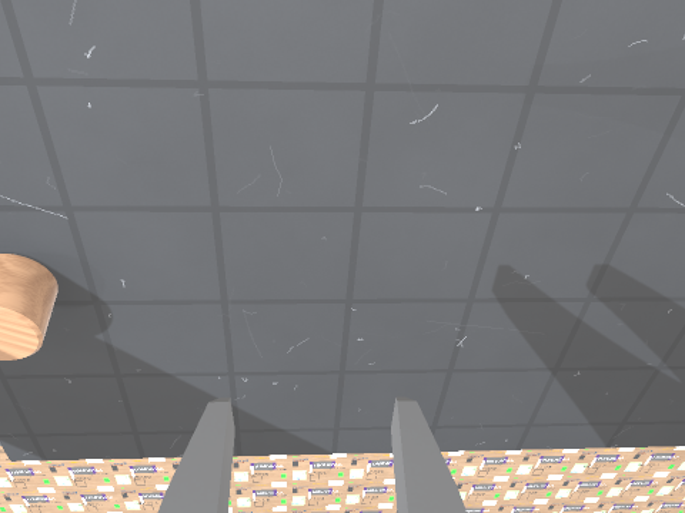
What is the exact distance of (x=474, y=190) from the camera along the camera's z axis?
0.807ft

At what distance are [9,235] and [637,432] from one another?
0.321m

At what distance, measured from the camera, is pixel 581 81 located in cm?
21.7

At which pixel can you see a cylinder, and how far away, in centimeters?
[3, 307], 23.8 centimeters

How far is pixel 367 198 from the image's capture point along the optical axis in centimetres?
24.6

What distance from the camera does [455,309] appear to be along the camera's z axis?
293 mm

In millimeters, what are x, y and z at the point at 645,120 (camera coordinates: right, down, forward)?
(98, -44, 229)

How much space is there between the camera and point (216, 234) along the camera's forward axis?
0.833 ft

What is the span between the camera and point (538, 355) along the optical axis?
320mm

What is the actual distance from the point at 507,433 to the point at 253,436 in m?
0.133

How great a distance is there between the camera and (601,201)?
25.3cm

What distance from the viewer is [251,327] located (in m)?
0.294

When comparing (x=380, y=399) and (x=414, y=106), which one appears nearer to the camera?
(x=414, y=106)

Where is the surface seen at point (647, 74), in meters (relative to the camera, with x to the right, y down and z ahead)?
(0.093, -0.056, 0.216)

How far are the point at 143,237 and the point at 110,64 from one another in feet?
0.229

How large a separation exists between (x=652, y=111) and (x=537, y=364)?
0.138m

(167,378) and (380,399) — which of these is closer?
(167,378)

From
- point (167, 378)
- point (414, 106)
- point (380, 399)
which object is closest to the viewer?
point (414, 106)
